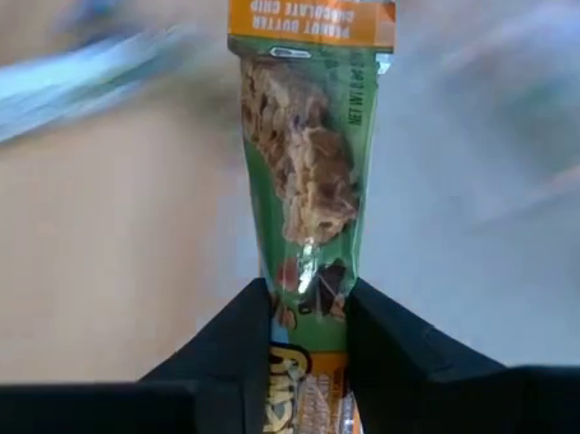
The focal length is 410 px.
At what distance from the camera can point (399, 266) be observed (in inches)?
10.13

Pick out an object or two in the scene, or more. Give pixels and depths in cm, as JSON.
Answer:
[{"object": "green bar", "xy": [311, 183], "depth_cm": 9.2}]

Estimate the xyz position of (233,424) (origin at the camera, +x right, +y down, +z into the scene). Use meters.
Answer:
(-0.008, 0.028, 0.055)

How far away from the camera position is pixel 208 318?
204 mm

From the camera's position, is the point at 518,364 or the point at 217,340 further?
the point at 518,364

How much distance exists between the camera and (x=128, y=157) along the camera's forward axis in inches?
8.45

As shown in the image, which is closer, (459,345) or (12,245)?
(459,345)

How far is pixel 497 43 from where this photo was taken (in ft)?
1.227

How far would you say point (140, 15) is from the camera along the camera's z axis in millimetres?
246

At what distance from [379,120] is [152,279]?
185 millimetres

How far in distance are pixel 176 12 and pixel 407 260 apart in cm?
21.1

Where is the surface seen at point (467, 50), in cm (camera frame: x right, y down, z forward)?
(14.7, -13.9, 35.5)

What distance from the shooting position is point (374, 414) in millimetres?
78

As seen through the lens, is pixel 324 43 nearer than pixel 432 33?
Yes

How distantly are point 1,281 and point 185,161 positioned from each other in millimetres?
106

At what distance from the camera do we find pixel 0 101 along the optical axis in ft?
0.615

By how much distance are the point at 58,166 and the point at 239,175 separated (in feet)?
0.308

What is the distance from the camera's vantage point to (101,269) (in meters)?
0.192
